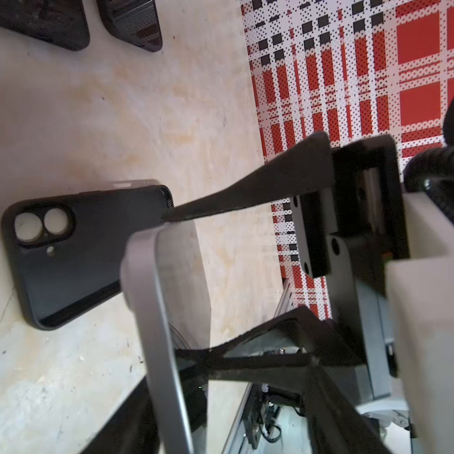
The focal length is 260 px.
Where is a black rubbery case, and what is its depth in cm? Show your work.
Position in the image: (82, 251)
Edges: (82, 192), (103, 302)
Size in the image = √((103 - 82)² + (302 - 192)²) = 112 px
Actual size ≈ 7.7 cm
Distance = focal length · actual size / size in the image = 260 · 7.7 / 112 = 17.9 cm
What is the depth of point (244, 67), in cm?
56.1
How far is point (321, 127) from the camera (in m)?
0.63
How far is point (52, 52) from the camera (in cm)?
17.8
